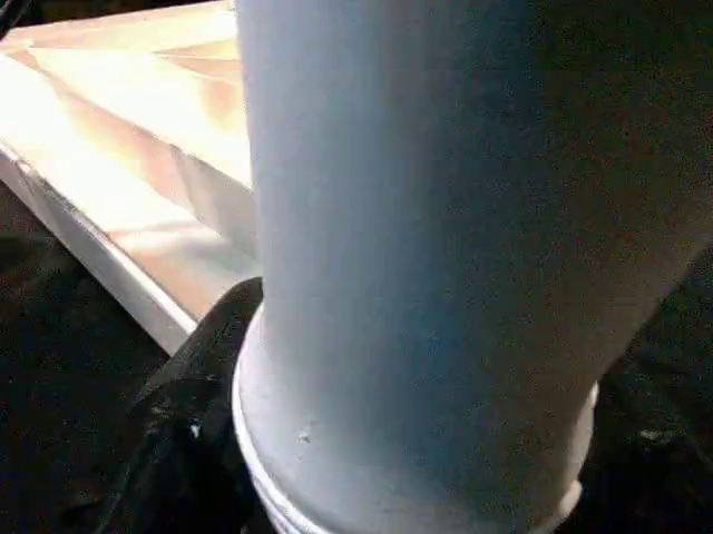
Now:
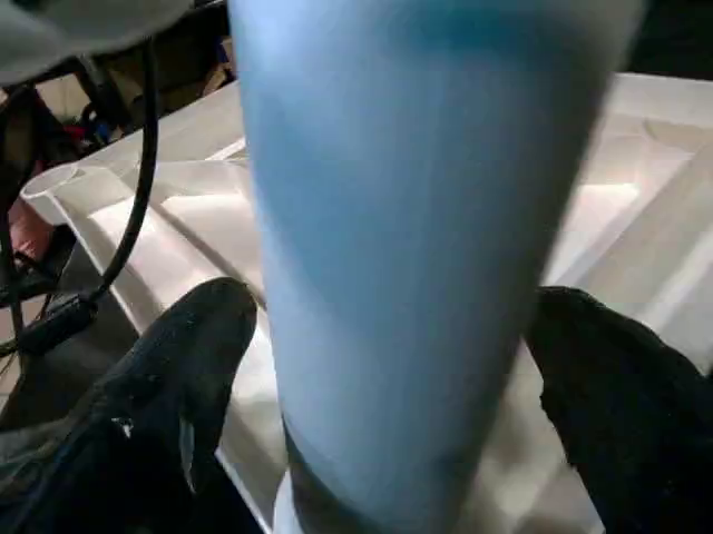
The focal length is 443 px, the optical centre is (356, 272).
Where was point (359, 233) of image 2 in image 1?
out of view
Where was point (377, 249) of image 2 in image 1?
out of view
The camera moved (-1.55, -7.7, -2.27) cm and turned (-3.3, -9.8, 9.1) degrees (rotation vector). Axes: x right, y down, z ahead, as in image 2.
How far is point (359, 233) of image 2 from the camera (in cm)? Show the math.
In image 1: out of view, so can't triangulate
Depth by eye ≈ 5.0 cm
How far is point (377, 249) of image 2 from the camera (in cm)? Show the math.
In image 1: out of view, so can't triangulate
Depth by eye ≈ 5.1 cm
